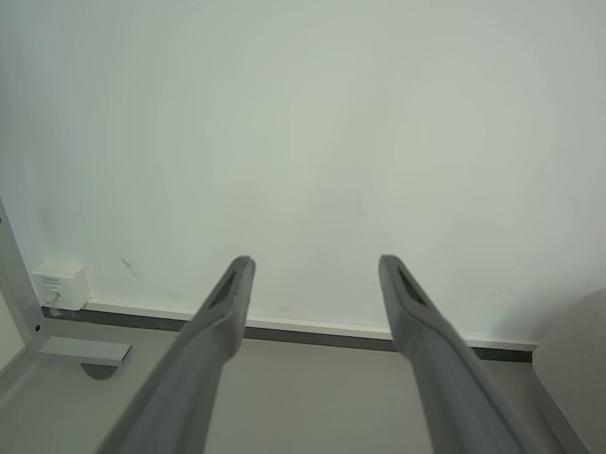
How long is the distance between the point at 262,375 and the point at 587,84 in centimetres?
80.4

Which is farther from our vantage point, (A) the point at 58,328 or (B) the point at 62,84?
(A) the point at 58,328

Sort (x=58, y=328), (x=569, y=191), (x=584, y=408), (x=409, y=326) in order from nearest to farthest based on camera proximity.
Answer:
(x=409, y=326)
(x=584, y=408)
(x=569, y=191)
(x=58, y=328)

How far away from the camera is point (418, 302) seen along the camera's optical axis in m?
0.082

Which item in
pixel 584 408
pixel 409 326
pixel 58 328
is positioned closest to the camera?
pixel 409 326

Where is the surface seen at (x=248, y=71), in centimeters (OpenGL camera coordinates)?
(-8.6, 24.7, -49.8)

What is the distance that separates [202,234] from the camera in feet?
2.045

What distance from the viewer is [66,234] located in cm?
63.0

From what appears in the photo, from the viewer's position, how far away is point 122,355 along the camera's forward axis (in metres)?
0.564

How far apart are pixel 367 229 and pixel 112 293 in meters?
0.586

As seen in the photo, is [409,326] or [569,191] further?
[569,191]

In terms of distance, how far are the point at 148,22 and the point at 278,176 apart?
30.7 cm

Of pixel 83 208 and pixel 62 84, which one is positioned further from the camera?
pixel 83 208

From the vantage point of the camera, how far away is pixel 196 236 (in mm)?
625

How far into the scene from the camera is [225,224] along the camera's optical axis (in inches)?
24.10

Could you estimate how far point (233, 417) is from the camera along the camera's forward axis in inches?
22.15

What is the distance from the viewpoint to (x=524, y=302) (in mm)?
679

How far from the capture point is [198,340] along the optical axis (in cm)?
7.2

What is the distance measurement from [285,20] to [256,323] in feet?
1.930

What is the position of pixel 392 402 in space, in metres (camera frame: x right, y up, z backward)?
(0.190, -0.372, -0.625)

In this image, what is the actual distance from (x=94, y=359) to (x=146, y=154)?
1.291ft

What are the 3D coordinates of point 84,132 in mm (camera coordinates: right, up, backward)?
(-384, 167, -542)

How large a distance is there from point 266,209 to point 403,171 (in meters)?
0.264
